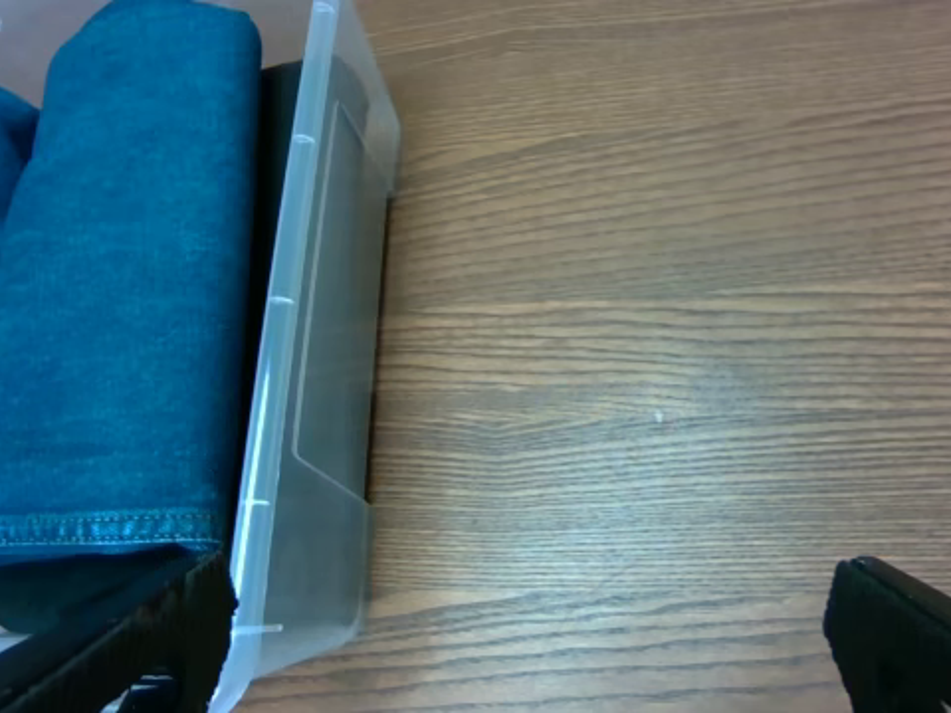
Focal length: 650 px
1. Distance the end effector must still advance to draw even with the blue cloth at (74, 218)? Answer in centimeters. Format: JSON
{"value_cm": 21.7}
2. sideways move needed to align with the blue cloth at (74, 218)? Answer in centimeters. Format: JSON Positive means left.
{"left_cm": 20.9}
